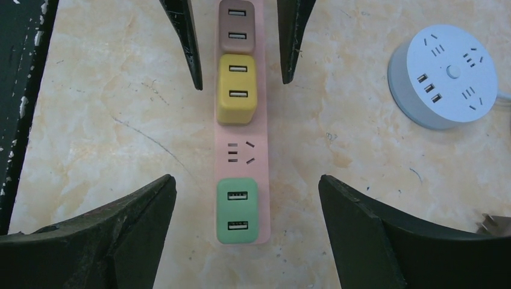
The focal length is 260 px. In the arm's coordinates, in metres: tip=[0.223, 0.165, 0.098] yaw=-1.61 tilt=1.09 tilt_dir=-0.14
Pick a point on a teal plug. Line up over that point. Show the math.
Teal plug: at (237, 189)
Where the gripper would land: (244, 183)
Error right in the image: about -0.004 m
Error up in the image: about -0.003 m
Image right, in the arm's axes = (cos(yaw), sin(yaw)) = (cos(-1.61), sin(-1.61)) = (-0.039, -0.999)
Image up, in the arm's axes = (-sin(yaw), cos(yaw)) = (0.999, -0.039)
Move = error right * image right + error up * image up = -0.004 * (-0.039, -0.999) + (-0.003) * (0.999, -0.039) = (-0.003, 0.004) m
Target = tip + move = (0.223, 0.165) + (-0.003, 0.004) = (0.220, 0.169) m
Length of the move = sqrt((-0.003)^2 + 0.004^2) = 0.005 m
Already lined up (within 0.02 m)? 0.005 < 0.02, so yes
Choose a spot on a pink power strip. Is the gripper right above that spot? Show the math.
Pink power strip: at (247, 136)
Where the gripper would land: (244, 183)
Error right in the image: about 0.009 m
Error up in the image: about 0.041 m
Image right, in the arm's axes = (cos(yaw), sin(yaw)) = (cos(-1.61), sin(-1.61)) = (-0.039, -0.999)
Image up, in the arm's axes = (-sin(yaw), cos(yaw)) = (0.999, -0.039)
Move = error right * image right + error up * image up = 0.009 * (-0.039, -0.999) + 0.041 * (0.999, -0.039) = (0.041, -0.011) m
Target = tip + move = (0.223, 0.165) + (0.041, -0.011) = (0.264, 0.154) m
Length of the move = sqrt(0.041^2 + (-0.011)^2) = 0.042 m
Lined up (within 0.02 m)? 0.042 >= 0.02, so no
